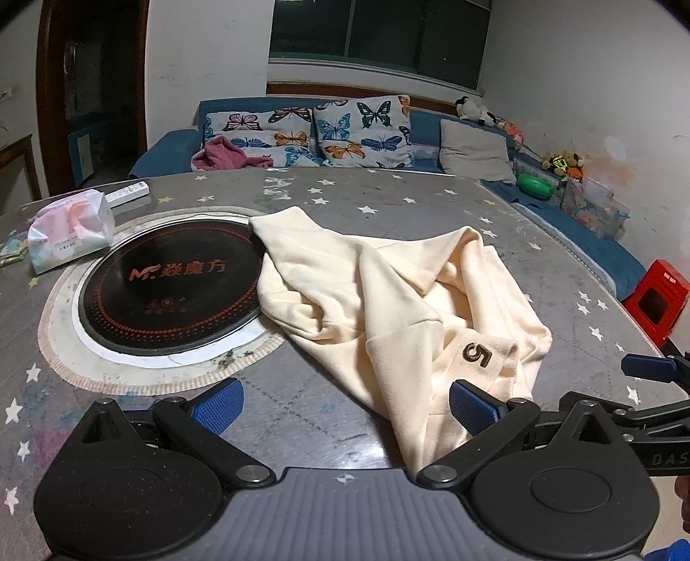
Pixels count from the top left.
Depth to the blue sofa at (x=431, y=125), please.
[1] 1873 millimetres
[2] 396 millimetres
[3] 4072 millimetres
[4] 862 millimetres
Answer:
[1] 1873 millimetres
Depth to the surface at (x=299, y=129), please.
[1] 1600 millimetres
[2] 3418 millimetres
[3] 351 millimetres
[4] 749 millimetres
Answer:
[1] 1600 millimetres
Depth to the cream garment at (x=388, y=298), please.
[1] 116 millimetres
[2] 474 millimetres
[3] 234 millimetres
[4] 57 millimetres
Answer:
[3] 234 millimetres
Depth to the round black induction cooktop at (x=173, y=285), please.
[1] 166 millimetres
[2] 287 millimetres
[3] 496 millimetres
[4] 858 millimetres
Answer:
[2] 287 millimetres
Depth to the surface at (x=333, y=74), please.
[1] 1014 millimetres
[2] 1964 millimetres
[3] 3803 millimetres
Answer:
[2] 1964 millimetres
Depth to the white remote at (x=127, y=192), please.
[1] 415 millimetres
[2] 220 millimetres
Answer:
[1] 415 millimetres
